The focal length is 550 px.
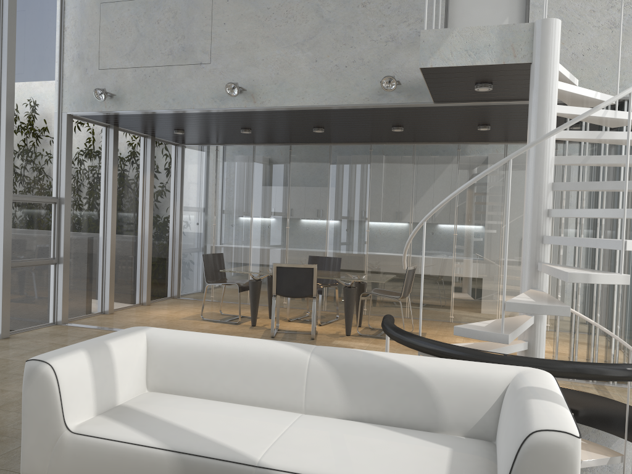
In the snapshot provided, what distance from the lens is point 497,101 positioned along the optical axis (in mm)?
5388

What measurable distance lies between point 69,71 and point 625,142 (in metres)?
6.25

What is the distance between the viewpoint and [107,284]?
25.8ft

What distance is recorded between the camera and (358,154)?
860 centimetres

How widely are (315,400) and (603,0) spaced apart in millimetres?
4603

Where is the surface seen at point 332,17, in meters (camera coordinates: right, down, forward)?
(0.18, -2.35, 5.87)

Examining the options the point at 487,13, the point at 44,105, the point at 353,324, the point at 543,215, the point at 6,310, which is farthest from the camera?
the point at 353,324

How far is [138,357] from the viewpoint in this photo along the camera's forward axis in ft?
10.9

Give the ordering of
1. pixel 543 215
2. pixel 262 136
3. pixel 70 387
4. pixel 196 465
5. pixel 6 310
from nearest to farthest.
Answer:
pixel 196 465 < pixel 70 387 < pixel 543 215 < pixel 6 310 < pixel 262 136

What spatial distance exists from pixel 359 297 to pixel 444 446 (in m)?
4.40

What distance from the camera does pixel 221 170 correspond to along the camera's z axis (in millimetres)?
9303

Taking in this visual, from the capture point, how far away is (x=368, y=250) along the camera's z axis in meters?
8.57

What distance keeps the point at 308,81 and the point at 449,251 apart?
11.9ft

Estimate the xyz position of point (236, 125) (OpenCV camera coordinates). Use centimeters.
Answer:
(-108, -150, 738)

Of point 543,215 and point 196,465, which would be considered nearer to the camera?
point 196,465

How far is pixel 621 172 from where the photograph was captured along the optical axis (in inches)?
201

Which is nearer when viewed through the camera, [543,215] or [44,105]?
[543,215]

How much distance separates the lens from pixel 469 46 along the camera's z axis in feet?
14.0

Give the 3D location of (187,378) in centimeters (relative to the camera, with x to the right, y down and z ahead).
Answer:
(-76, 84, 326)

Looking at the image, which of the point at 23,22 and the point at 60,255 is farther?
the point at 60,255

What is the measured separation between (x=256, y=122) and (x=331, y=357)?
4.64 metres

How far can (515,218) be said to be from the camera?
796cm

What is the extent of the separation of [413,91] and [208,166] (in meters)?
4.70
